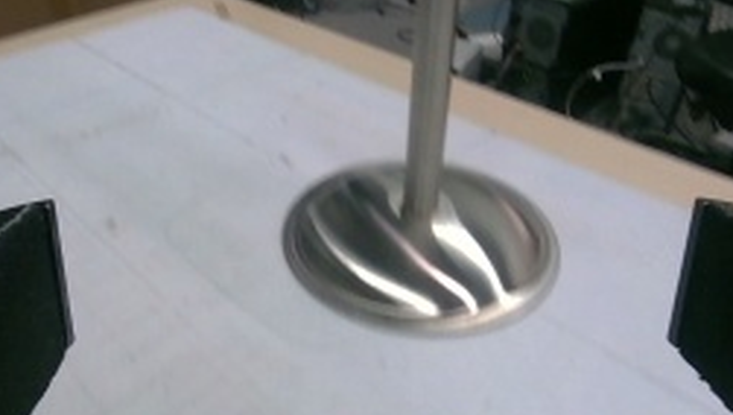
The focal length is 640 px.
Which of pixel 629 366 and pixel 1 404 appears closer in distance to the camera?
pixel 1 404

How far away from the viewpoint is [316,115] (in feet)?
1.538

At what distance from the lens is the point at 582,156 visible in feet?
1.457

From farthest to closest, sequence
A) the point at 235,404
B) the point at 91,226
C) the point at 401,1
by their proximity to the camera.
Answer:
the point at 401,1, the point at 91,226, the point at 235,404

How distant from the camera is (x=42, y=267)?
7.9 cm

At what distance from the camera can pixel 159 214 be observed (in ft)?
1.195

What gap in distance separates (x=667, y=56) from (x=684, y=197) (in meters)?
1.357

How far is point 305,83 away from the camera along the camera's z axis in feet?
1.681

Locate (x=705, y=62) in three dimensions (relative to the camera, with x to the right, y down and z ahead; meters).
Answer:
(0.536, -0.231, 1.066)

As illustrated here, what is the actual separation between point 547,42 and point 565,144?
1240mm

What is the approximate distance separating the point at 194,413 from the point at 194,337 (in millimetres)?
42

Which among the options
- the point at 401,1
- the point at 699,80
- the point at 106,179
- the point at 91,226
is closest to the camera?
the point at 91,226

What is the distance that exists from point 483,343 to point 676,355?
0.271 ft

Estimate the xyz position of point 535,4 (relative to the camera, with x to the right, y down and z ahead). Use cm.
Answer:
(41.1, -49.9, 159.9)

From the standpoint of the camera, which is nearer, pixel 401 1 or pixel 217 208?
pixel 217 208

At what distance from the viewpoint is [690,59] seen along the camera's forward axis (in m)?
1.091

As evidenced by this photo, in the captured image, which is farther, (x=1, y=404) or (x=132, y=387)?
(x=132, y=387)

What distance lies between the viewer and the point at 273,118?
462 millimetres

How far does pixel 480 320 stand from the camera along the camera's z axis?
0.299 metres

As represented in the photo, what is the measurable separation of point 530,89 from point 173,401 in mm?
1576

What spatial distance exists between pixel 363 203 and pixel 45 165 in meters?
0.217

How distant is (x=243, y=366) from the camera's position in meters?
0.277

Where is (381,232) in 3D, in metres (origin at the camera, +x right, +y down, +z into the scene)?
(0.007, 0.013, 0.345)
